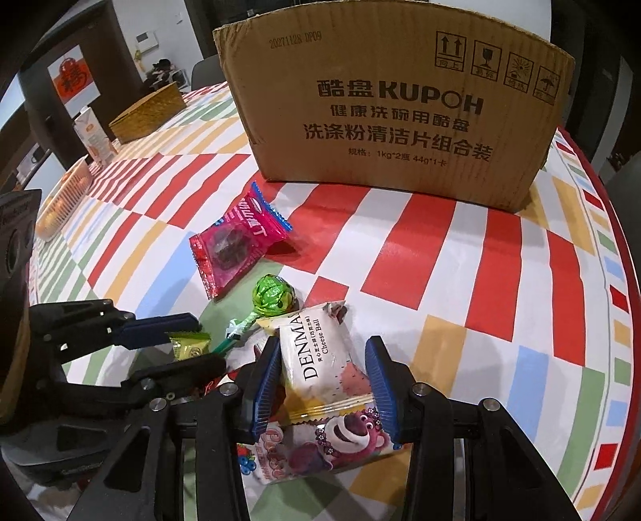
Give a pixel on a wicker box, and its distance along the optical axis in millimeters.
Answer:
(148, 112), 397 millimeters

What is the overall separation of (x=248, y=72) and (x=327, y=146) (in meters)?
0.082

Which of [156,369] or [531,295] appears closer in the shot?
[156,369]

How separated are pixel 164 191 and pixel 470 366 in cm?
35.1

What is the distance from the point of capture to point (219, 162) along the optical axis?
25.7 cm

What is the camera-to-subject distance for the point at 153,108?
15.95 inches

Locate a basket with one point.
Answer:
(64, 196)

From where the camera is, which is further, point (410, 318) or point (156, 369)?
point (410, 318)

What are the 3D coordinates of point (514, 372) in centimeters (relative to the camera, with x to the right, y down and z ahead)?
(11.4, 5.7, 10.7)

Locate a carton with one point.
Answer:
[93,136]

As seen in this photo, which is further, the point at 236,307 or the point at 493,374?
the point at 236,307

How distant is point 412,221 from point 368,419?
13.6 centimetres

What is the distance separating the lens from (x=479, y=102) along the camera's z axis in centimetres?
9.7

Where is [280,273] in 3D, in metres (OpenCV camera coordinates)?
(-0.029, -0.002, 0.164)

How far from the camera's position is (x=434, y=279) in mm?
146

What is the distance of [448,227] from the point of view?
0.164 m

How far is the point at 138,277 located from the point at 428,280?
0.245m

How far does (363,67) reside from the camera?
103mm

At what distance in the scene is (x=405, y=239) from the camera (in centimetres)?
16.4

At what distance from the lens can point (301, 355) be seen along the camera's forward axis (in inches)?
4.18

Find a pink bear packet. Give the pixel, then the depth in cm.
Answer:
(341, 441), 9.9 cm
